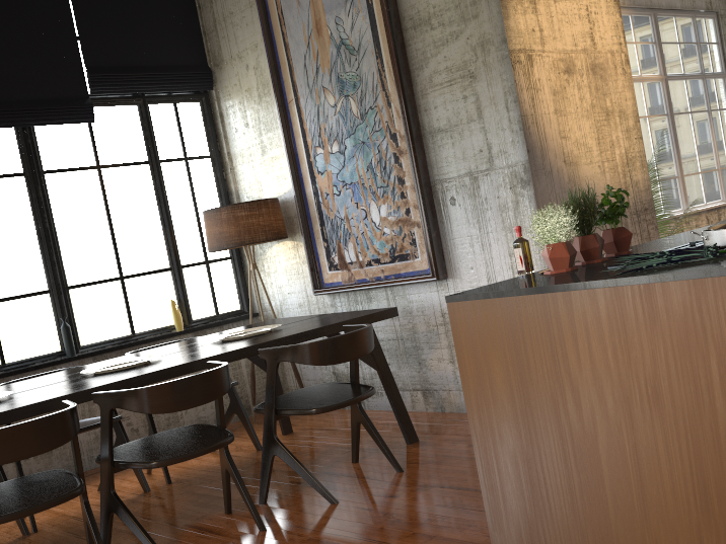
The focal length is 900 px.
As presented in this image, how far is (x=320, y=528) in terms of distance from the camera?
4983 millimetres

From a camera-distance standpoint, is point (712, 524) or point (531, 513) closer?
point (712, 524)

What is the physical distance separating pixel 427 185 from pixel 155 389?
3085 millimetres

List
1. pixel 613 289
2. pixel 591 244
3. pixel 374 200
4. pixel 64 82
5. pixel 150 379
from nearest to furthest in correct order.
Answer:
pixel 613 289
pixel 591 244
pixel 150 379
pixel 374 200
pixel 64 82

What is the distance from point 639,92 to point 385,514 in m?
11.0

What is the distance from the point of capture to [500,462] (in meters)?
3.39

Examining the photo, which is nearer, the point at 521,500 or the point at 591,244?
the point at 521,500

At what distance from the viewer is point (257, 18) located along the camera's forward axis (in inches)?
331

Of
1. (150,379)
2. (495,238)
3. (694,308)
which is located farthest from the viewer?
(495,238)

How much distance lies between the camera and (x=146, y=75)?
28.2 ft

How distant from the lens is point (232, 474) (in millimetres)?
5388

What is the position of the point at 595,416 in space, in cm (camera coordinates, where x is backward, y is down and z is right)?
(-302, 49, 79)

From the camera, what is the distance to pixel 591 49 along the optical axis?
6943 mm

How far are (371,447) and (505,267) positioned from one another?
1.67 metres

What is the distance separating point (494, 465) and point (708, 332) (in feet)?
3.55

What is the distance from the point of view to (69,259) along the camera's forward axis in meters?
8.07

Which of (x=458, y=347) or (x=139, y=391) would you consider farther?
(x=139, y=391)

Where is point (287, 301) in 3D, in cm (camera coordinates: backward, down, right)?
(-882, 29, -74)

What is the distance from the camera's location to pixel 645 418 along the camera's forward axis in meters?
2.87

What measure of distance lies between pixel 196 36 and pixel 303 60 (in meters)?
1.67

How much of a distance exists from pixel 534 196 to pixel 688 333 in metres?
3.71

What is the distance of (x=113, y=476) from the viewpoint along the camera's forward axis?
195 inches

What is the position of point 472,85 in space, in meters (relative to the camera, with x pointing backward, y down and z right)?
(-6.60, -1.37, 0.80)
